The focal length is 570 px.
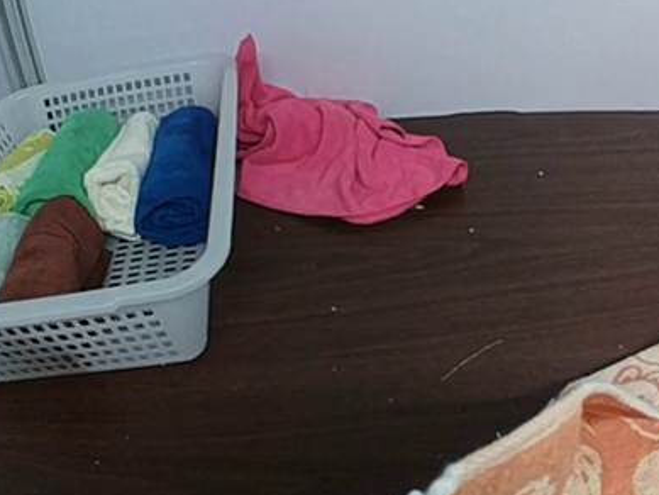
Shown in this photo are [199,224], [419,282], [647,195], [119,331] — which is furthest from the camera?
[647,195]

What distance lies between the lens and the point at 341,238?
1.583 feet

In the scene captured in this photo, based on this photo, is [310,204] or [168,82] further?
[168,82]

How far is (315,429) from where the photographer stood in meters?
0.341

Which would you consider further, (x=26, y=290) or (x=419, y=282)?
(x=419, y=282)

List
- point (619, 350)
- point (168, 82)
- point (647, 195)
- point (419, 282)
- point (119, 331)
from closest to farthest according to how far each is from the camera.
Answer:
point (119, 331)
point (619, 350)
point (419, 282)
point (647, 195)
point (168, 82)

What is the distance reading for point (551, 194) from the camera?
1.673 feet

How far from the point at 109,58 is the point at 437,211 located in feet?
1.297

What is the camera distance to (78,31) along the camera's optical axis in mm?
559

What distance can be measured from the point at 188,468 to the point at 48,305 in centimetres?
12.7

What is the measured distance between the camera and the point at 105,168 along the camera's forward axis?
0.456 metres

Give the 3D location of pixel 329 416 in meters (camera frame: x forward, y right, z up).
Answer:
(0.348, -0.001, -0.105)

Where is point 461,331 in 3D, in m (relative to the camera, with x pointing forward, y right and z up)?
(0.392, 0.093, -0.059)

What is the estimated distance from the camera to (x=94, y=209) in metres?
0.458

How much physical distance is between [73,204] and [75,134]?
0.101 m

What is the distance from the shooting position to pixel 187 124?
0.520 metres

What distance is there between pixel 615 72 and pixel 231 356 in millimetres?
554

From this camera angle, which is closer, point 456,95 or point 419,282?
point 419,282

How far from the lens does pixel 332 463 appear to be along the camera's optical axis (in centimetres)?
32.1

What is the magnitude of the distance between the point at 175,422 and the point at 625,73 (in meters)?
0.625

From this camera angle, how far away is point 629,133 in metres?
0.596

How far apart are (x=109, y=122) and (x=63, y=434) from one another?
0.310 meters

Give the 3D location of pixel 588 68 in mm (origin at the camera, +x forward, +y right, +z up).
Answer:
(609, 306, 217)
